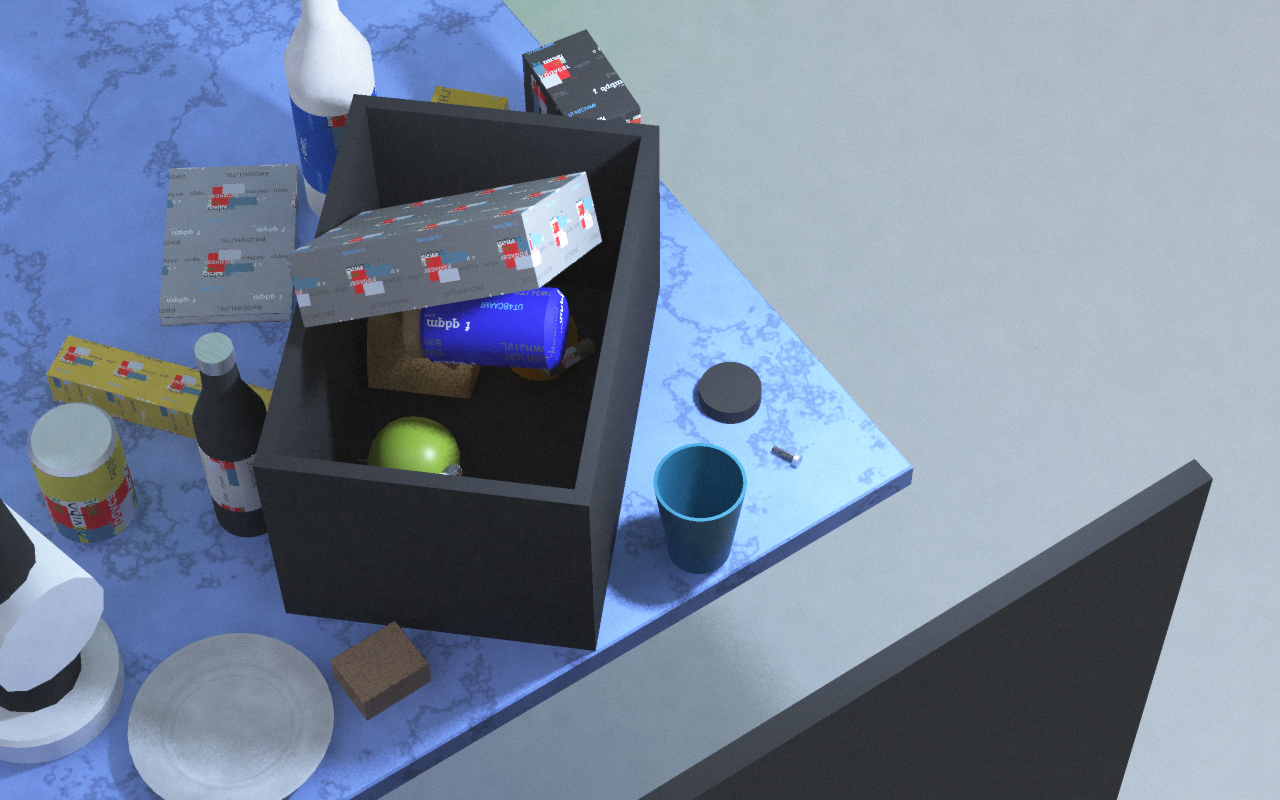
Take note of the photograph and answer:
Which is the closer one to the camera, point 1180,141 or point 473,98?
point 473,98

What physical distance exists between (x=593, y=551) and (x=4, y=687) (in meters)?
0.460

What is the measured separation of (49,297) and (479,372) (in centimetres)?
40.0

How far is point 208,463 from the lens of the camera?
86.93 inches

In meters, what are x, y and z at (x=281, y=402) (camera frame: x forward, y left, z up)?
(2.098, 0.278, -0.002)

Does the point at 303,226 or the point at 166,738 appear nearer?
the point at 166,738

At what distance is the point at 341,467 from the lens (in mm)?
2063

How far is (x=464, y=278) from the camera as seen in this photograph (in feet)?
6.772

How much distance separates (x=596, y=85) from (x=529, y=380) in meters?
0.264

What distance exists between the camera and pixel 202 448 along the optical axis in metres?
2.195

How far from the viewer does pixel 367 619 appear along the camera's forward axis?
87.92 inches

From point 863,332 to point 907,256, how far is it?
13.5cm

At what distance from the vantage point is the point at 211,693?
219.7cm

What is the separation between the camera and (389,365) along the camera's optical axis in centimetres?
233.4

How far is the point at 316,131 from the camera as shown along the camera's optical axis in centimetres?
237.7

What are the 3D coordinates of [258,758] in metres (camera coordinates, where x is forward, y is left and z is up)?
(2.163, 0.305, -0.286)

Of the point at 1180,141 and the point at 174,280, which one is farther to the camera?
the point at 1180,141
